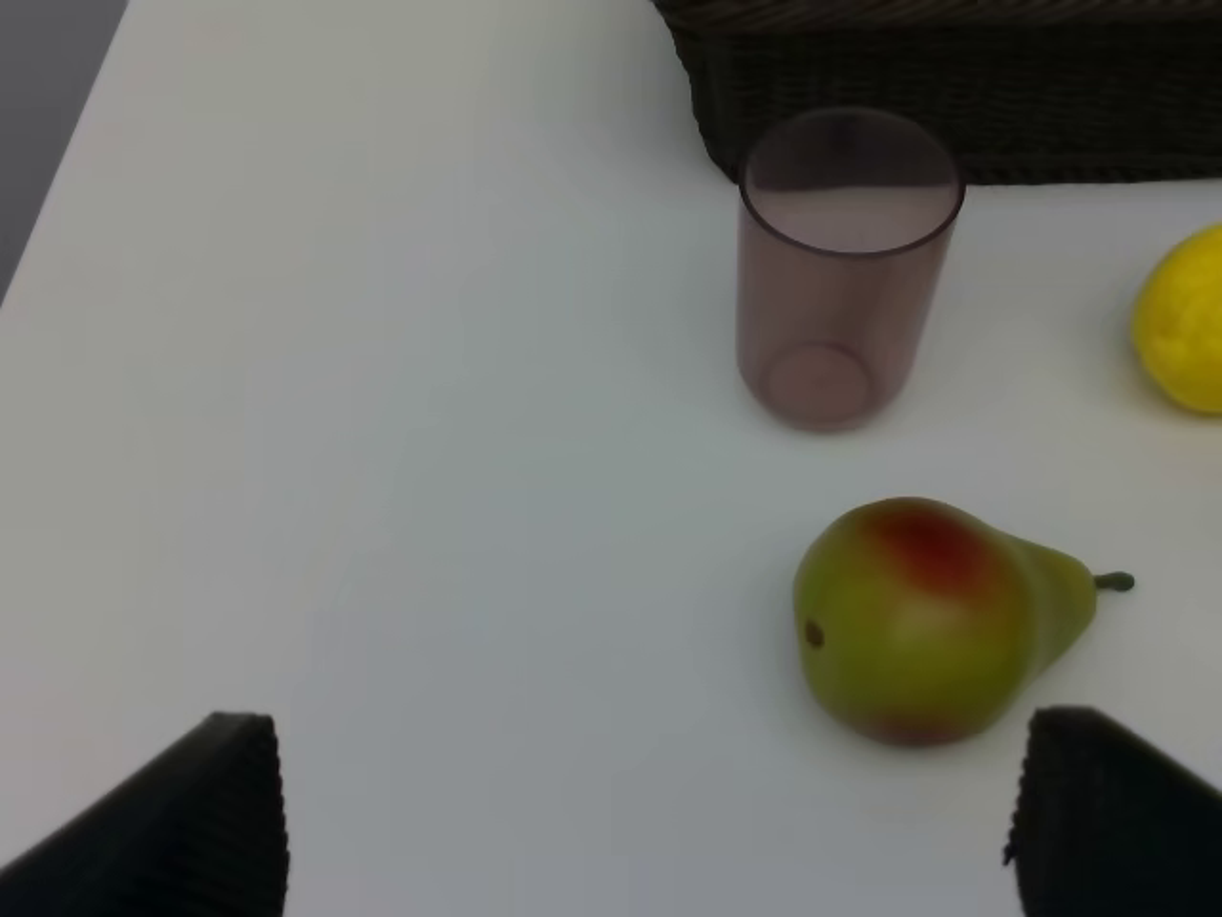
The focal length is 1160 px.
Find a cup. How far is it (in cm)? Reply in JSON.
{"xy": [854, 191], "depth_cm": 34.4}
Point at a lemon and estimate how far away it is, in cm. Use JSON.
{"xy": [1177, 319], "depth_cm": 34.9}
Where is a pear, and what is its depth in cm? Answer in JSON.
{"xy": [930, 612], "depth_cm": 27.6}
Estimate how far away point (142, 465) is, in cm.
37.2
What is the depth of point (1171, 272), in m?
0.354
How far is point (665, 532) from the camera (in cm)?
35.3
